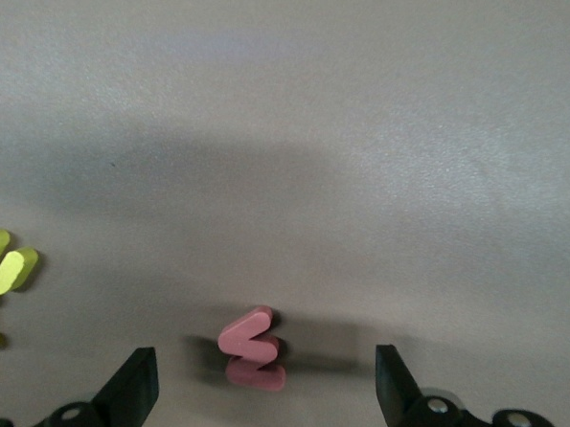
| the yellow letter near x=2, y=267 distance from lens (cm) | 16 |
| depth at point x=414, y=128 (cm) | 15 |
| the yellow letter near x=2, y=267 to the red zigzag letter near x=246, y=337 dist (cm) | 11 |
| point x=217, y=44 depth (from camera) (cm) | 15 |
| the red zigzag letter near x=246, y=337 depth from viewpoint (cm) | 16 |
